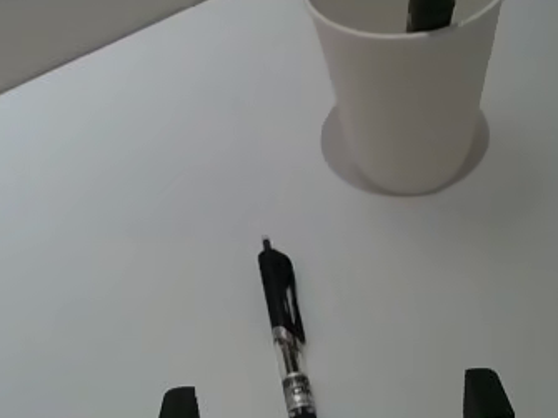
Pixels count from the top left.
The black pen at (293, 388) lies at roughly 27.3 cm from the camera.
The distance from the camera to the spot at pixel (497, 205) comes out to 32.6 cm.
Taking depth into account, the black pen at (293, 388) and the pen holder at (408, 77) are 13.6 cm apart.
